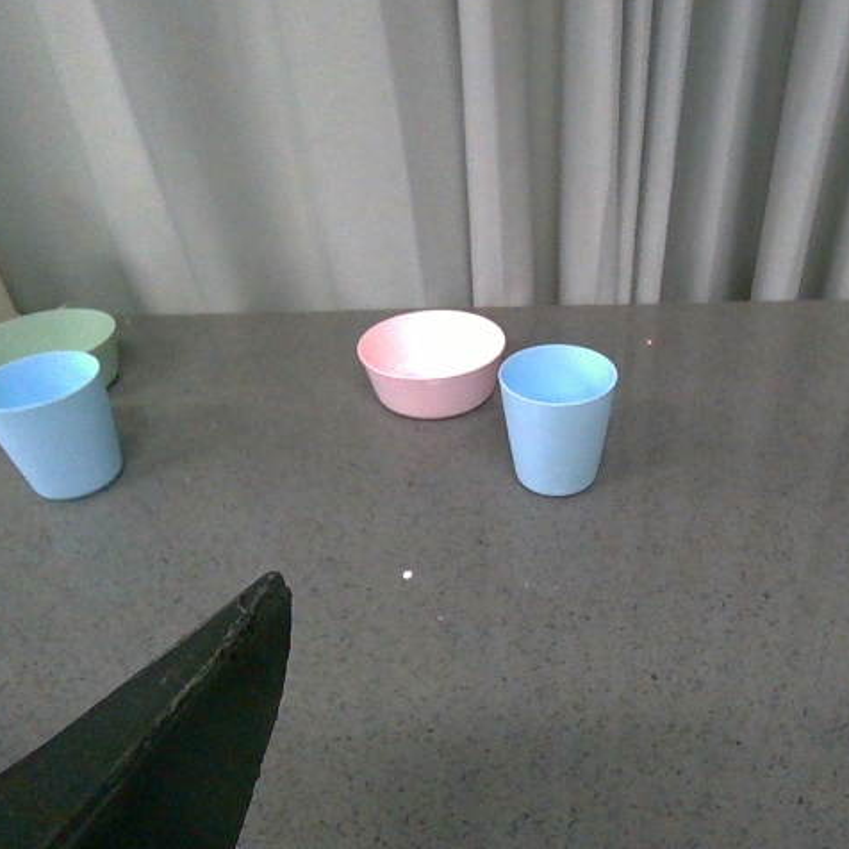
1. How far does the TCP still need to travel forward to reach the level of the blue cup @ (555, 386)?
around 373 mm
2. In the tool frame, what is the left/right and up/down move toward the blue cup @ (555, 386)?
right: 13 mm, down: 155 mm
